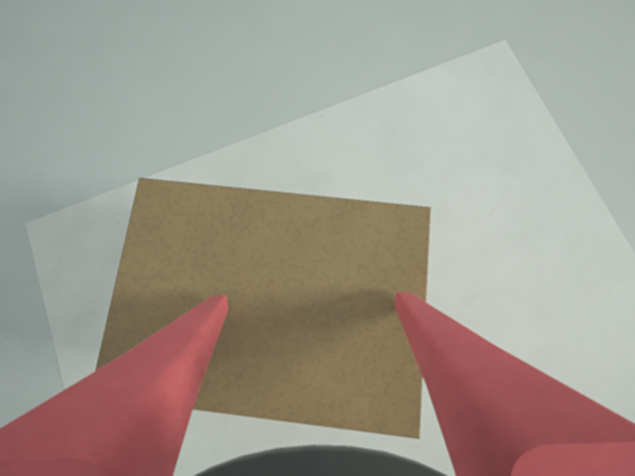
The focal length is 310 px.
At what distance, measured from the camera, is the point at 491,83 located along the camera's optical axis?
233 millimetres

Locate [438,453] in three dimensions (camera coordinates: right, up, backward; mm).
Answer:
(73, -130, -189)

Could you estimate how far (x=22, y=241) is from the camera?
218 millimetres

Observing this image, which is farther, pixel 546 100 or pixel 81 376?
pixel 546 100

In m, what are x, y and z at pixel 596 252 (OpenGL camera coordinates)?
(0.186, -0.010, -0.209)

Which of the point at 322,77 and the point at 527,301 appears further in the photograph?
the point at 322,77

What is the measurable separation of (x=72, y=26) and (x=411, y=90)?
0.27 m

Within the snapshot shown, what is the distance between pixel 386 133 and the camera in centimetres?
22.7

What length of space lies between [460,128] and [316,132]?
0.344ft

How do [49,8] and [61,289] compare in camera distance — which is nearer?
[61,289]

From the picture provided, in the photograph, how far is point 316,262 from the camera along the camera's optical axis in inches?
5.50

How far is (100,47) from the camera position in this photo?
0.807 feet

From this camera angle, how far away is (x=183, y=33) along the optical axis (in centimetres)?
24.7

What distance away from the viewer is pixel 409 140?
0.23 m

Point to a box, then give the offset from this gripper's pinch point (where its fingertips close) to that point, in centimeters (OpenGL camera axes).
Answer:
(282, 299), offset (-1.3, 0.0, -0.4)

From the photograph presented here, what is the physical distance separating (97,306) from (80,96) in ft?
0.52

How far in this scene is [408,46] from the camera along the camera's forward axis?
0.24 m

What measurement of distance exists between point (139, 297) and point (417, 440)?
177 mm
